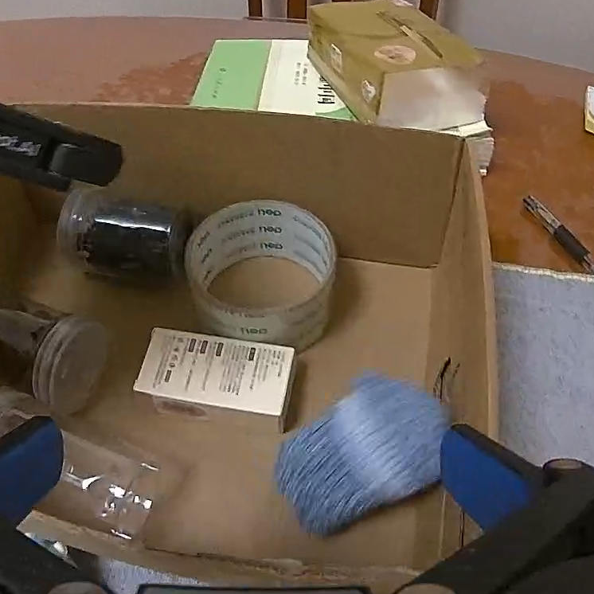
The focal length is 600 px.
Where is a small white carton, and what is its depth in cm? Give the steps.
Pixel: (219, 381)
Edge pixels: (141, 368), (290, 391)
Apparent span = sqrt((290 - 141)**2 + (391 - 368)**2) = 151 px
Real span ~ 7.9 cm
Depth = focal length * real span / apparent span = 600 * 7.9 / 151 = 31.4 cm
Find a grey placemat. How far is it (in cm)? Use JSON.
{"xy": [569, 365], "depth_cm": 31.7}
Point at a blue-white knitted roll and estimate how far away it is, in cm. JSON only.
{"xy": [366, 452], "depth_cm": 25.4}
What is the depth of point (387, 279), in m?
0.364
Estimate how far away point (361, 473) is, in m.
0.253
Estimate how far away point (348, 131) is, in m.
0.299
